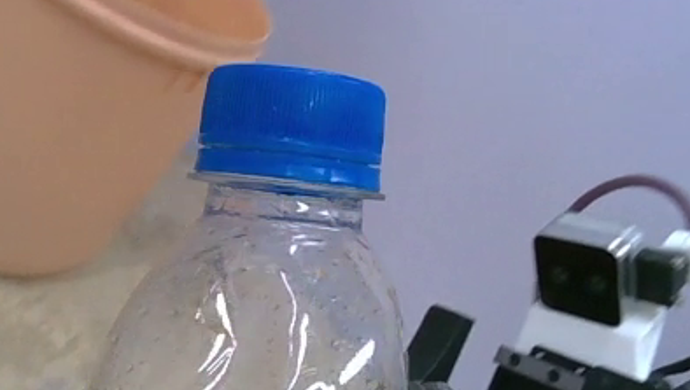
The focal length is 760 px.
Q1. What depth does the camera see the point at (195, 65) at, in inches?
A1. 18.5

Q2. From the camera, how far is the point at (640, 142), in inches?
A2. 27.4

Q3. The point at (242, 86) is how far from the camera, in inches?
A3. 4.8

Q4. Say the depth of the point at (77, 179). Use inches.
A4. 19.8

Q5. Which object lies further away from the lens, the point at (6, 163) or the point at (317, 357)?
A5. point at (6, 163)

